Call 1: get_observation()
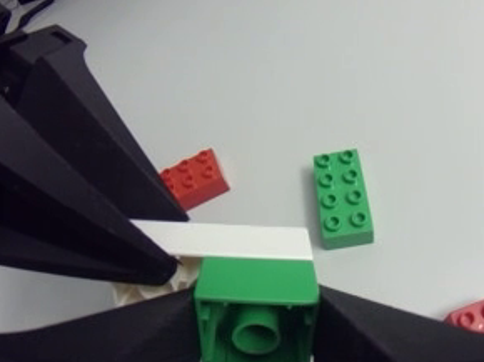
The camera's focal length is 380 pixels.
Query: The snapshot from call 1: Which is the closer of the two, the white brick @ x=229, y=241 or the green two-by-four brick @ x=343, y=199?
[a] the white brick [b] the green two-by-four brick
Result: [a] the white brick
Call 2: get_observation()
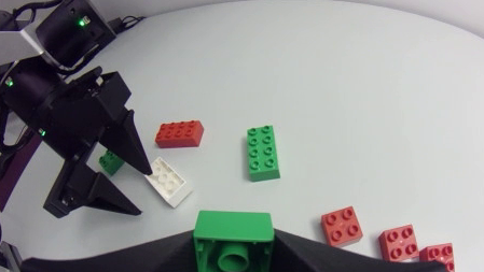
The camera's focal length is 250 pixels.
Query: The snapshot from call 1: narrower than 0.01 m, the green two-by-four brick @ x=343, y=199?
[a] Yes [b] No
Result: [b] No
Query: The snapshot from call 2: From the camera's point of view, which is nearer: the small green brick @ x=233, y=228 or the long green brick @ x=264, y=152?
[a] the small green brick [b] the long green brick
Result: [a] the small green brick
